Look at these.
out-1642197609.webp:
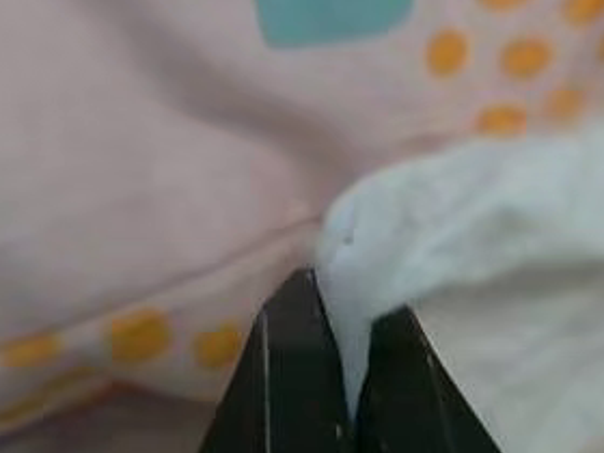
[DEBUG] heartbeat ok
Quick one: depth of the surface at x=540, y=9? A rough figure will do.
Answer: 134 millimeters
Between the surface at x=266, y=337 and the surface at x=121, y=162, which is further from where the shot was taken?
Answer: the surface at x=121, y=162
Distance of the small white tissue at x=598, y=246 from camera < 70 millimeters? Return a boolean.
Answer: false
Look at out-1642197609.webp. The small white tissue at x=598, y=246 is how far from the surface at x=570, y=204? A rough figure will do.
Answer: 6 millimeters
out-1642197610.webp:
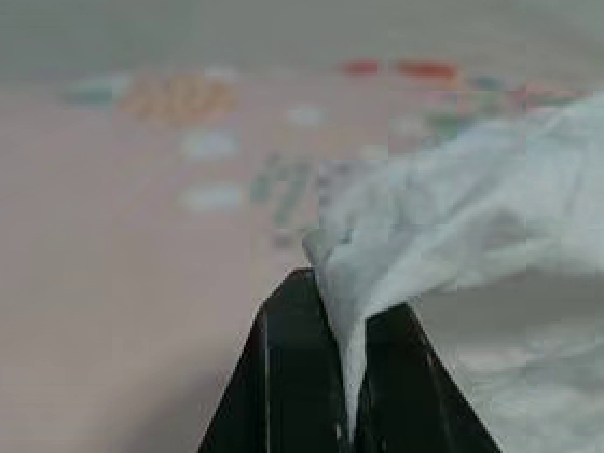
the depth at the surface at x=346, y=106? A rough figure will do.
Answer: 433 millimeters
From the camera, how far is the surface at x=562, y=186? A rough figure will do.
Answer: 104 millimeters
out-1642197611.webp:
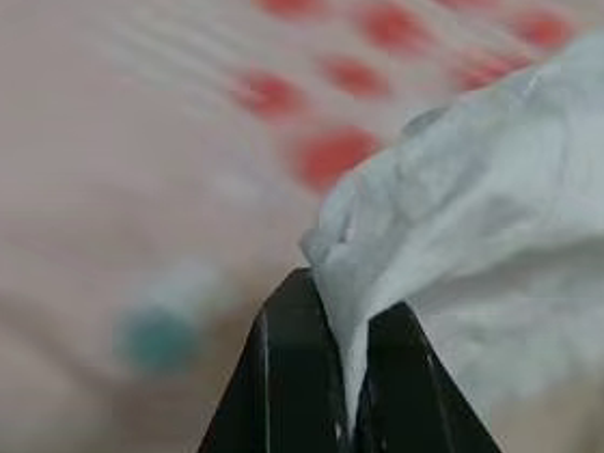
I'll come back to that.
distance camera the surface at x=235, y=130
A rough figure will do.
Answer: 323 millimeters
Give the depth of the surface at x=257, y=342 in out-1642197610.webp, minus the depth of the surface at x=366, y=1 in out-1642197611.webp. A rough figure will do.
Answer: -285 millimeters
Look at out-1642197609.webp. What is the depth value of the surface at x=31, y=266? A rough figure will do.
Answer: 123 millimeters
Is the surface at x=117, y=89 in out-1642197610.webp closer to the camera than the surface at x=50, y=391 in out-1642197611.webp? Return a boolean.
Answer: false
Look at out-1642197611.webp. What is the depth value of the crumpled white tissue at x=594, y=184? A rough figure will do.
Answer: 114 millimeters
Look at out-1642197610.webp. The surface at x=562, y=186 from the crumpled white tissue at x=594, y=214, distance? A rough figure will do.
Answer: 6 millimeters
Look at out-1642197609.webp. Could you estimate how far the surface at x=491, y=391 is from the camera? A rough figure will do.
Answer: 125 millimeters
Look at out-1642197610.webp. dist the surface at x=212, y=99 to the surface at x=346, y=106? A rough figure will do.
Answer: 67 millimeters
